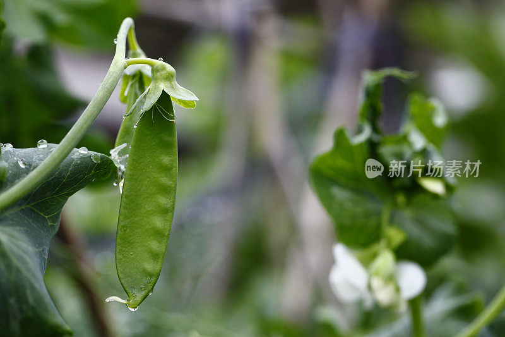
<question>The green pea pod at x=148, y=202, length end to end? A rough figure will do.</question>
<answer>7 centimeters</answer>
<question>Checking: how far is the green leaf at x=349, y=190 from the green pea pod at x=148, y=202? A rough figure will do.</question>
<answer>12 centimeters</answer>
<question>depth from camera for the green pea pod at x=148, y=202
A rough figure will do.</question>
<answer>23 centimeters</answer>
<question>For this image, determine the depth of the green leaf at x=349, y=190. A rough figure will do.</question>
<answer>32 centimeters</answer>
